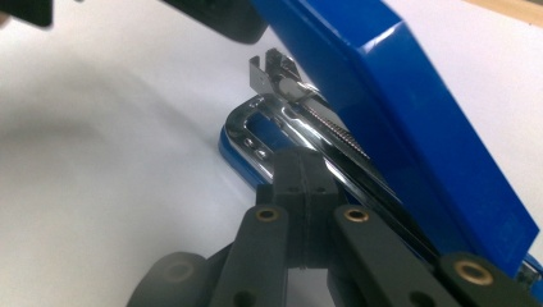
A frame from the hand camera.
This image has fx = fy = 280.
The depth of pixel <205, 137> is 5.6in.
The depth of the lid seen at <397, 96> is 2.4in.
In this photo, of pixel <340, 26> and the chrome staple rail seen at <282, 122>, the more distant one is the chrome staple rail seen at <282, 122>.
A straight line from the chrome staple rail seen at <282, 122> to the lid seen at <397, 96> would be 2.3in long.
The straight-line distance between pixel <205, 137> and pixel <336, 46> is 3.7in.
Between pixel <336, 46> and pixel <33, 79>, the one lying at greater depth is pixel <33, 79>.
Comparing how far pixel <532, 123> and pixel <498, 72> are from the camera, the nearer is pixel <532, 123>.
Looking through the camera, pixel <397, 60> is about 2.4in away.
